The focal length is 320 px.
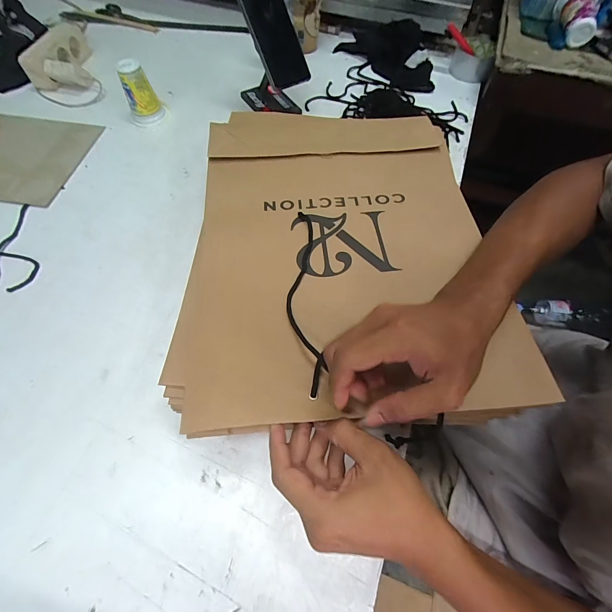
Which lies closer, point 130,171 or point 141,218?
point 141,218

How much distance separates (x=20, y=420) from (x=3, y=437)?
0.02 metres

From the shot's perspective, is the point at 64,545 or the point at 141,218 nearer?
the point at 64,545

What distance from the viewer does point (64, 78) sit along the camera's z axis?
641mm

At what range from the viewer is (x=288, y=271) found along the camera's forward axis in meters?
0.35

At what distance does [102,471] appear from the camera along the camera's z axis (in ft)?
1.09

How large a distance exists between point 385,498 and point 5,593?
0.35 meters

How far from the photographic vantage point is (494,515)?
363 millimetres

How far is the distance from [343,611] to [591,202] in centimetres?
44.4

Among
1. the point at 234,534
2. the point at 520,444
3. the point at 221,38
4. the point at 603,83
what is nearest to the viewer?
the point at 234,534

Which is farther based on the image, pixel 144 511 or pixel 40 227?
pixel 40 227

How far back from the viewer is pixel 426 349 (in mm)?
209

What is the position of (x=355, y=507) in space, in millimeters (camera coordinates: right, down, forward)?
(32, 133, 208)

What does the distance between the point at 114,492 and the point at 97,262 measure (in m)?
0.30

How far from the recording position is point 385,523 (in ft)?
0.68

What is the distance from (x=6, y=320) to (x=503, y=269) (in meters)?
0.57

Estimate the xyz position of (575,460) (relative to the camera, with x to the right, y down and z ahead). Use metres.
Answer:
(0.238, 0.136, 0.279)

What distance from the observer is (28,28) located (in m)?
0.67

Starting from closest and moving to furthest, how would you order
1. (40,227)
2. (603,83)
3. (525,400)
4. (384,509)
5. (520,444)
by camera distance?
(384,509), (525,400), (520,444), (40,227), (603,83)

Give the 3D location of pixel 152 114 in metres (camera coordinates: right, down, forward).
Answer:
(-0.293, -0.367, 0.604)

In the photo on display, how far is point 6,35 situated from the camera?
64.1cm

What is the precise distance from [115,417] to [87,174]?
428 millimetres

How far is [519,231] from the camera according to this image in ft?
0.96
